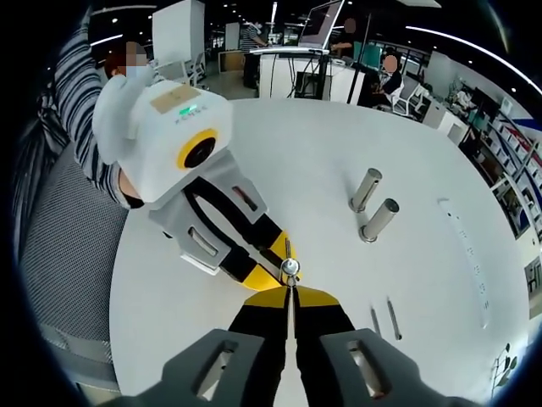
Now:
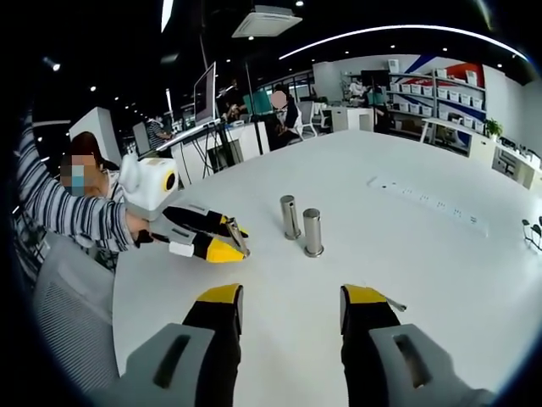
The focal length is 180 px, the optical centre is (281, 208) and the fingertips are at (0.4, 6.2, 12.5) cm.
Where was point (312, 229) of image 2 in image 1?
[382, 219]
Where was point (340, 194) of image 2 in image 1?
[412, 193]
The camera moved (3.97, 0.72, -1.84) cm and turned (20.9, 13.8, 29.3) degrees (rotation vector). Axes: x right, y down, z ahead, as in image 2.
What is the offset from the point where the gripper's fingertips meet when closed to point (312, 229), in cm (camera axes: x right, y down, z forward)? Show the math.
Same point in image 1: (382, 219)
Lens distortion: too large to triangulate
Estimated depth: about 20.6 cm
Right of the camera = (x - centre x) * depth / focal length = (312 - 281) * 20.6 / 180 = 3.5 cm
Down from the camera = (y - centre y) * depth / focal length = (229 - 208) * 20.6 / 180 = 2.4 cm
From the fingertips = (right, down, depth) - fingertips = (3.5, 2.4, 20.6) - (0.4, 6.2, 12.5) = (3.1, -3.8, 8.1) cm
Would the fingertips close on that exact spot? no
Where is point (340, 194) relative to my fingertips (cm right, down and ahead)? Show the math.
Same point in image 1: (412, 193)
Lens distortion: too large to triangulate
Estimated depth: about 35.0 cm
Right of the camera: about 11.7 cm
Down from the camera: about -2.8 cm
From the fingertips = (right, down, depth) - fingertips = (11.7, -2.8, 35.0) - (0.4, 6.2, 12.5) = (11.3, -9.0, 22.5) cm
Would the fingertips close on that exact spot? no
